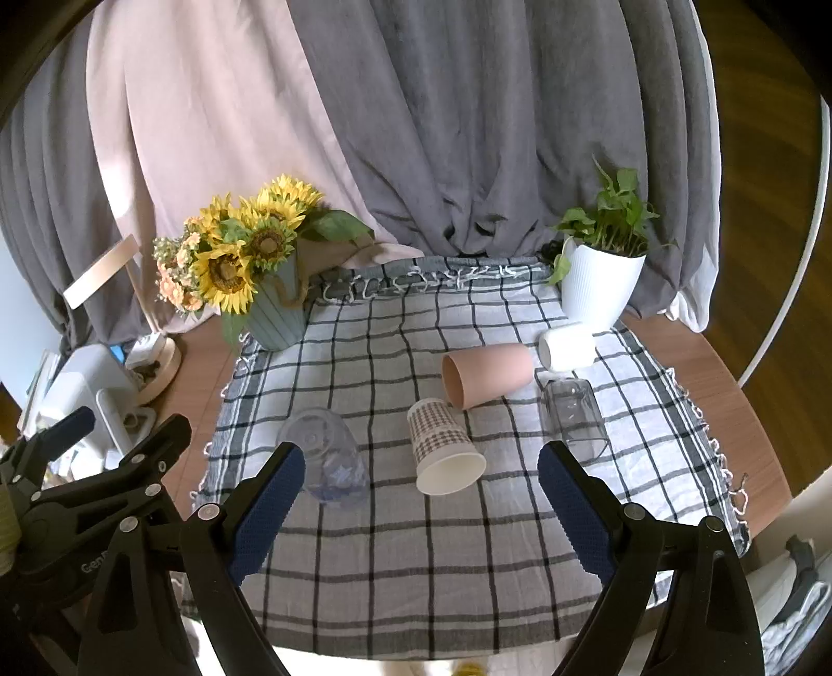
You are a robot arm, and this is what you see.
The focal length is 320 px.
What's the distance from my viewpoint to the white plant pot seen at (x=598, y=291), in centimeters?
43.3 cm
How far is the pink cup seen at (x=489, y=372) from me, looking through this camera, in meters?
0.373 m
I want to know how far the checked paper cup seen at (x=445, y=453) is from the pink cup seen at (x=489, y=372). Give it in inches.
4.8 in
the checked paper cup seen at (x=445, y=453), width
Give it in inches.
2.4 in
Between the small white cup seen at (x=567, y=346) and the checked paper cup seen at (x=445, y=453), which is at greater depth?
the small white cup
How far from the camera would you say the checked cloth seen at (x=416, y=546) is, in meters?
0.289 m
